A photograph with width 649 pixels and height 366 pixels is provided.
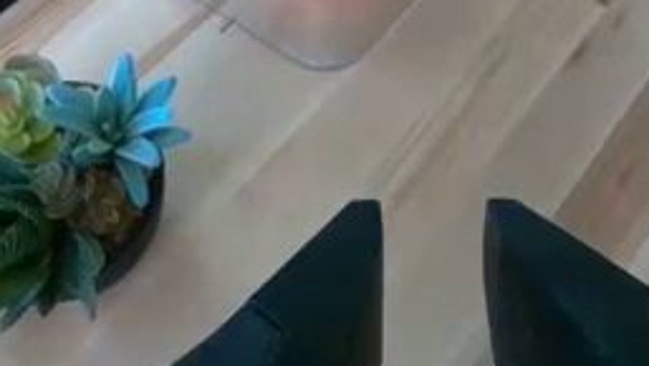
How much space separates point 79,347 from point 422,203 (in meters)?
0.177

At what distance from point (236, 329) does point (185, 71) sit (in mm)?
400

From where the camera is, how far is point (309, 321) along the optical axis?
7.2cm

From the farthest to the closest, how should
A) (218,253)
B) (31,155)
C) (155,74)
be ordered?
(155,74) > (218,253) > (31,155)

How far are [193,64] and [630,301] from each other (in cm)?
40.5

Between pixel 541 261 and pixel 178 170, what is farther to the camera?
pixel 178 170

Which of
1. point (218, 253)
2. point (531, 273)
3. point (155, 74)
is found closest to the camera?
point (531, 273)

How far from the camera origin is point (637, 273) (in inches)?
15.87

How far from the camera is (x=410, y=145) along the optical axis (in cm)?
43.7

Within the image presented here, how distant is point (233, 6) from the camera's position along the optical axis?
0.479 m

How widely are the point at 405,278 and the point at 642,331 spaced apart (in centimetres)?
33.4

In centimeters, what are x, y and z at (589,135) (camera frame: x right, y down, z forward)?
(14.5, -2.6, 43.9)

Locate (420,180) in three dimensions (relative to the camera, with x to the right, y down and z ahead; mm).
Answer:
(50, -2, 427)

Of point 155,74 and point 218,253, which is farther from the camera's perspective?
point 155,74

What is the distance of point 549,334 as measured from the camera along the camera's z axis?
0.079m

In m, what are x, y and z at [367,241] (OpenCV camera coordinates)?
(0.005, 0.006, 0.093)

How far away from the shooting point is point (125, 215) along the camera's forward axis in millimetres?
337

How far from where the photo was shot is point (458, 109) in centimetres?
44.7

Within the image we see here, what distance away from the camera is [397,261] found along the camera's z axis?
1.332 ft

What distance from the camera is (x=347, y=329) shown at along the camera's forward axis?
71 mm

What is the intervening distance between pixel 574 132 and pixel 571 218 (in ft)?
0.171
